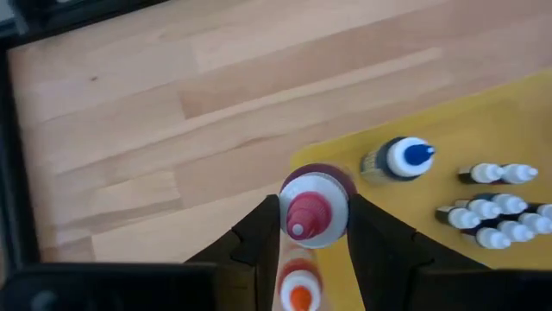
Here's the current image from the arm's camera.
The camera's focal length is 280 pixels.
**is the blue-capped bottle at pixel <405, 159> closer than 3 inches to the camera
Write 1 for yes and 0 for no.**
0

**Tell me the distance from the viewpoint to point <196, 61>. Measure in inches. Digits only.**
12.3

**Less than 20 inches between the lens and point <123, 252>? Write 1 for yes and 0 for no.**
1

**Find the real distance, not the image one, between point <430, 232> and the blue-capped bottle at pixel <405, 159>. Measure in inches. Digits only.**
5.3

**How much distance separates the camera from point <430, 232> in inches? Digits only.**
11.2

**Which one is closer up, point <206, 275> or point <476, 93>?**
point <206, 275>

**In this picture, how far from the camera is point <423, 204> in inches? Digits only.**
11.3

